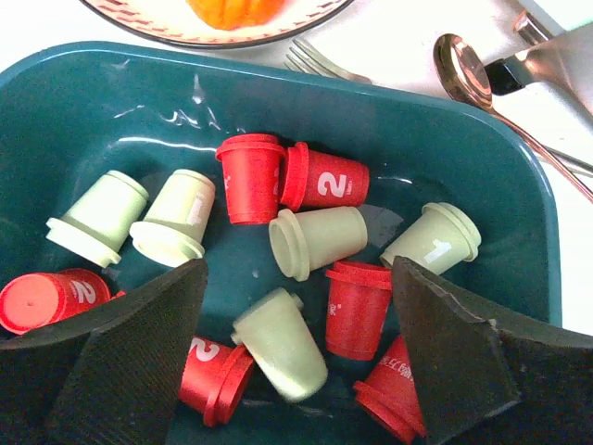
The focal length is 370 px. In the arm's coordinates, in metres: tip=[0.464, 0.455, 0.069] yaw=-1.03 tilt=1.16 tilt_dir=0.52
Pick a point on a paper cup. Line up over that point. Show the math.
Paper cup: pixel (272, 329)
Where the gripper would land: (284, 282)
Offset right in the picture ~ -0.005 m
Offset up in the picture ~ -0.025 m
Picture right, in the arm's axes = (cos(yaw), sin(yaw)) = (cos(-1.03), sin(-1.03)) = (0.515, -0.857)
Picture up, in the arm's axes = (-sin(yaw), cos(yaw)) = (0.857, 0.515)
Move = offset right * picture right + offset up * picture up = -0.005 * (0.515, -0.857) + (-0.025) * (0.857, 0.515) = (-0.024, -0.009) m
Goal = tip + move = (0.464, 0.455) + (-0.024, -0.009) = (0.440, 0.446) m
Distance to move = sqrt((-0.024)**2 + (-0.009)**2) = 0.026 m
Lined up already (within 0.02 m)? 0.026 >= 0.02, so no
